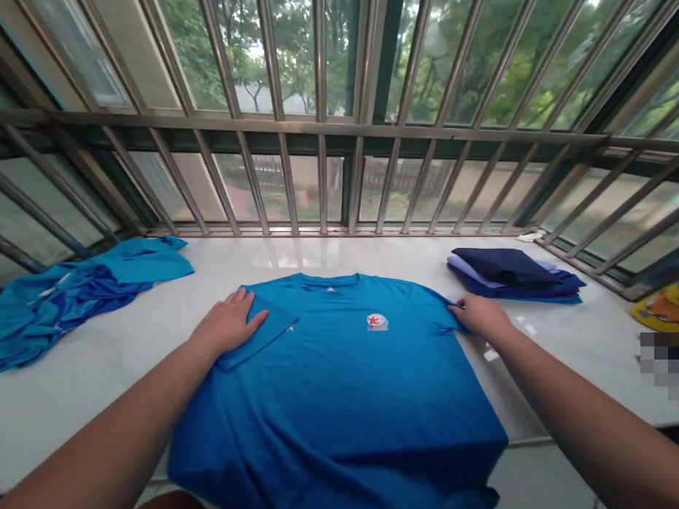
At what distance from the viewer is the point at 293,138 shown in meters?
0.600

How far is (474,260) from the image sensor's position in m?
0.577

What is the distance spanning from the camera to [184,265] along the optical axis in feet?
2.132

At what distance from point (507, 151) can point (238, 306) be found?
903mm

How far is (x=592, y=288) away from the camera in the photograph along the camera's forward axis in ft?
2.177

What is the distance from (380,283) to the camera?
0.612 metres

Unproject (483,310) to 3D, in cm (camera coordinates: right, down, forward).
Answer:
(27.7, 14.2, 42.6)

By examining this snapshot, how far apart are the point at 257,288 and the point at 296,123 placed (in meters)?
0.530

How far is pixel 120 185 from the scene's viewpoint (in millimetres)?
723

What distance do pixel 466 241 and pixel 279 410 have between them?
842 mm

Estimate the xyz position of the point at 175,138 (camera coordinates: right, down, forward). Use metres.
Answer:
(-0.433, -0.407, 0.611)

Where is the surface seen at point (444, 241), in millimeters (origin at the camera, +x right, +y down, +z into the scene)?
(394, -65, 828)

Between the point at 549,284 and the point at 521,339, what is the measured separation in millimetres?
299

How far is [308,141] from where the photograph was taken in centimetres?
61.5

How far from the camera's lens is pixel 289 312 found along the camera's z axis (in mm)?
521

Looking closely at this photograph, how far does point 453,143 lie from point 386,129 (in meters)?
0.200

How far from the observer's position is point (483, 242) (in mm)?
839

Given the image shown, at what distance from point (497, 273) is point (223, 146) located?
815mm
